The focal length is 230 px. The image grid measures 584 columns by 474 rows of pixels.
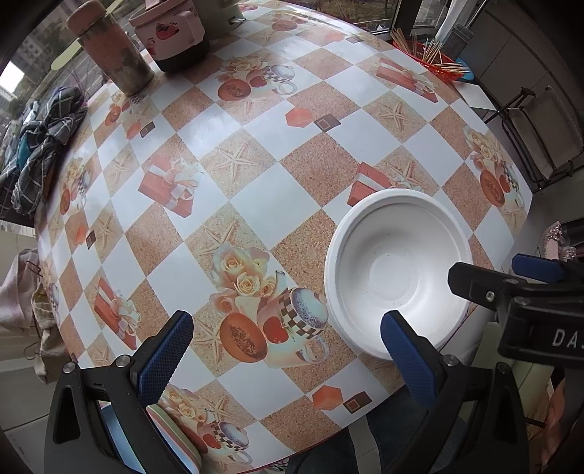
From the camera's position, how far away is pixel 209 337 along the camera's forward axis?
0.198 meters

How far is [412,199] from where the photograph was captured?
0.503ft

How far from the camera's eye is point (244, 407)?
0.611 feet

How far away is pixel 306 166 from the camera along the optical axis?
8.37 inches

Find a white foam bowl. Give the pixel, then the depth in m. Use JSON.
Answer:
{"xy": [397, 269], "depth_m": 0.187}

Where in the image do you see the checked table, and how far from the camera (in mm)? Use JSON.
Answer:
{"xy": [285, 190], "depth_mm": 211}

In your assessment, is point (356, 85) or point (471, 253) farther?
point (356, 85)

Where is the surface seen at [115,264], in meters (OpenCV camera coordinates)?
(-0.209, 0.019, 0.216)

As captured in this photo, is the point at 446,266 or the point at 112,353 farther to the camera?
the point at 112,353

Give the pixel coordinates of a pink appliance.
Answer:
(171, 32)

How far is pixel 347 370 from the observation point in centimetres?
18.4

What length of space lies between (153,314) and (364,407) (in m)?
0.242

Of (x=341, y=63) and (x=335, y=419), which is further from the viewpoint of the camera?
(x=341, y=63)

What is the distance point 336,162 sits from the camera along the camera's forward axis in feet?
0.692

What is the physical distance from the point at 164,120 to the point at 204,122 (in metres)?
0.070

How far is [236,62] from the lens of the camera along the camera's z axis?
0.794ft

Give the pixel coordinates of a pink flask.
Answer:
(109, 47)

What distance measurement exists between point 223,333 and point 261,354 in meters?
0.041

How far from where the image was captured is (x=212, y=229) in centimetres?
21.2

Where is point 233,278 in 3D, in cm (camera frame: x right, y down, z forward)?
(-4.9, 2.8, 20.5)

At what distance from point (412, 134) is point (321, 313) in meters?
0.225
